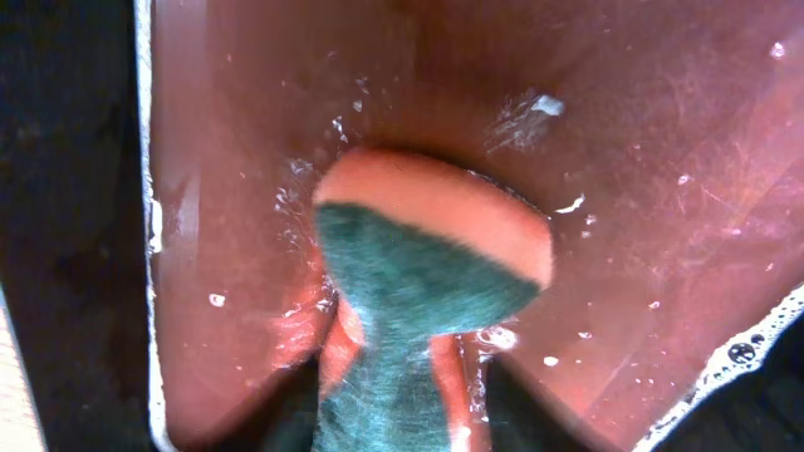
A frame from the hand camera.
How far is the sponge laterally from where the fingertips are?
Right: 0.3 in.
